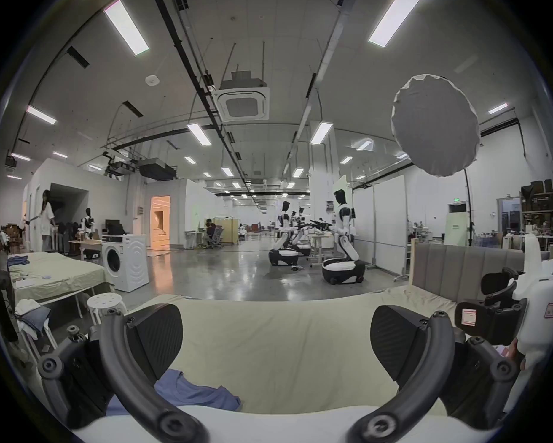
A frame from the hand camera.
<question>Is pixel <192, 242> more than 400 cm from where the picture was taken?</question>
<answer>Yes</answer>
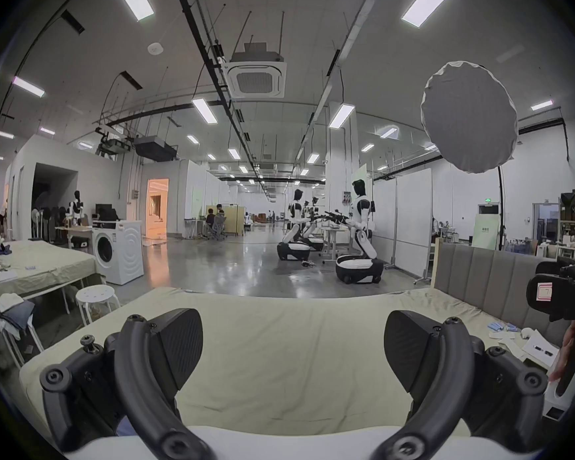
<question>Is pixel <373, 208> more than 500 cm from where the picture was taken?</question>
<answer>No</answer>
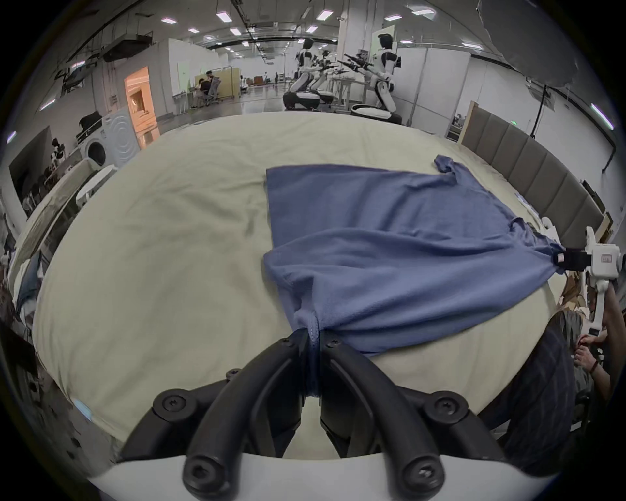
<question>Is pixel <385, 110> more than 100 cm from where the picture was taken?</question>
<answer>Yes</answer>
